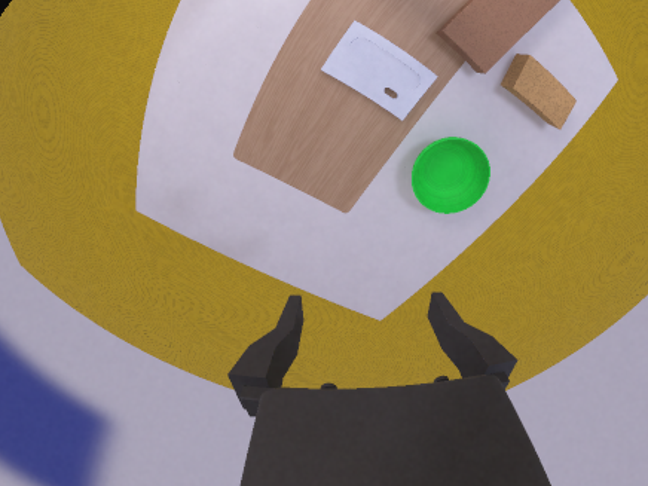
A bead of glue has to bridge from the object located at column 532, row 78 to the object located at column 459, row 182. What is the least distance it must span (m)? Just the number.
0.11

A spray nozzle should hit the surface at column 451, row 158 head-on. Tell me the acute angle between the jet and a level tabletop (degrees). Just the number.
88

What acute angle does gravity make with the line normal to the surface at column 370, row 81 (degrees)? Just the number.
0

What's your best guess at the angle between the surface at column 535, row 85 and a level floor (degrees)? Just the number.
0

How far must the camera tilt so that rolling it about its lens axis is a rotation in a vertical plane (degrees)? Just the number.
51

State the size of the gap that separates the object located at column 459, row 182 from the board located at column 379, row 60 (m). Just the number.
0.05

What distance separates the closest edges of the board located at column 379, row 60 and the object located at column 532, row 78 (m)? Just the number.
0.11

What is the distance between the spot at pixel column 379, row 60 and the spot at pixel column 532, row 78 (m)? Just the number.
0.23

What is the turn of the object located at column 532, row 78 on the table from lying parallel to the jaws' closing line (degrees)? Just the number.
20

